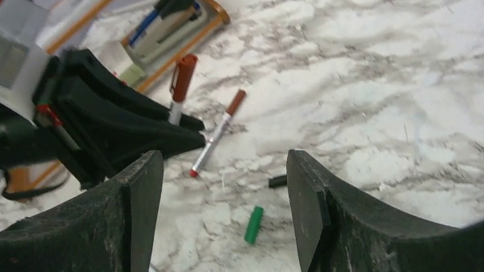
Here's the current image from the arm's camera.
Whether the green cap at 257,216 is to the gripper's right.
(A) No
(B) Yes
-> (B)
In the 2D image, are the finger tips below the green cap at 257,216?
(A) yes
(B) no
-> (B)
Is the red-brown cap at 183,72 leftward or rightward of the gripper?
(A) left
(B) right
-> (A)
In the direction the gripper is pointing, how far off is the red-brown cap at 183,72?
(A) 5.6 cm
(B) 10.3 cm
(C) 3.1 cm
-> (B)
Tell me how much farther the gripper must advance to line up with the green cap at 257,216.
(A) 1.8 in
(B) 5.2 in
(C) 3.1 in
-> (C)
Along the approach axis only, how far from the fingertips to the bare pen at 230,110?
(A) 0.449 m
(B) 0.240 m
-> (B)
